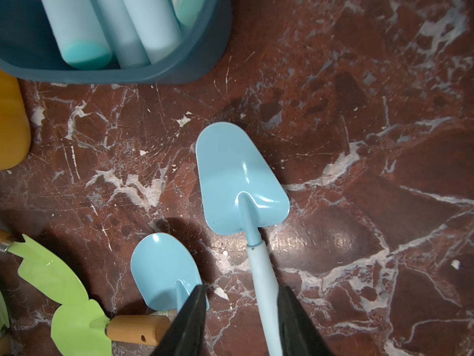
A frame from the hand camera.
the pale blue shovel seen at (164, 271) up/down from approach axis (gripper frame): down by 8 centimeters
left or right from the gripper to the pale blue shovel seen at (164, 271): left
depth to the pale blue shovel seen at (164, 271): 20 centimeters
